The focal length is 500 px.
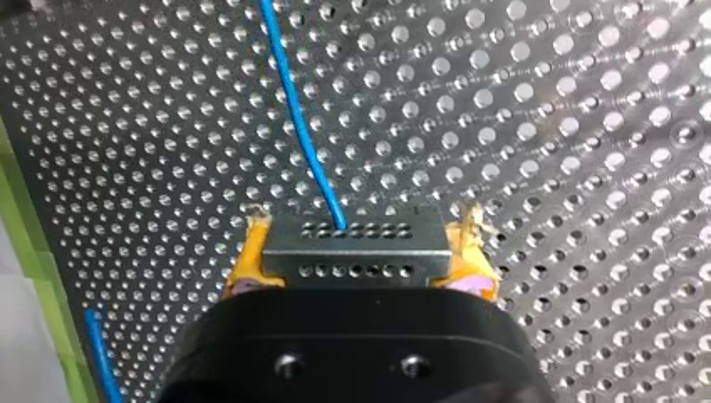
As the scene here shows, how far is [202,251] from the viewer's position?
15.13 inches

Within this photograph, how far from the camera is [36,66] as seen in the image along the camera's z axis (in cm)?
39.0

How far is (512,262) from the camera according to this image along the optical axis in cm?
28.7

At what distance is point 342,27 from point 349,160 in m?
0.08

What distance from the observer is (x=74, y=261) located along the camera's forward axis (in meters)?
0.45

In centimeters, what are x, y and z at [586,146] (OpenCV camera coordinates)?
(11.7, -3.0, 25.3)

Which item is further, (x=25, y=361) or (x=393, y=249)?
(x=25, y=361)

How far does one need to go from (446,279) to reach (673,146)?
0.18m

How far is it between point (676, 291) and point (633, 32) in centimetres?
13.1

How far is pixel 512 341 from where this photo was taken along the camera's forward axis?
0.265 ft

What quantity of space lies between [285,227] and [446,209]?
0.18m

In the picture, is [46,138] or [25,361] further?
[25,361]

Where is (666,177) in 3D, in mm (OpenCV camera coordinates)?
(151, -15, 243)

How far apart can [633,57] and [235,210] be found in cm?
25.7

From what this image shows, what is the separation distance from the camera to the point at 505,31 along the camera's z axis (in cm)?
25.2

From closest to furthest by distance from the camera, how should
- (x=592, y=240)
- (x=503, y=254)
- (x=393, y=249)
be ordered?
1. (x=393, y=249)
2. (x=592, y=240)
3. (x=503, y=254)

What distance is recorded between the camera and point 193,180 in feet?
1.19

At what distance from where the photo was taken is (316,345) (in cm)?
7.7

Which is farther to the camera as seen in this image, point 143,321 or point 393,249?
point 143,321

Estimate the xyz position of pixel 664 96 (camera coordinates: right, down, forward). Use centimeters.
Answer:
(14.4, -5.1, 23.4)

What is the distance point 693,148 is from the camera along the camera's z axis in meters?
0.23

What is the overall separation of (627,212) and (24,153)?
0.46 m

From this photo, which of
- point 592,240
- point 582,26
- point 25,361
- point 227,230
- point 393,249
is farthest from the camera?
point 25,361
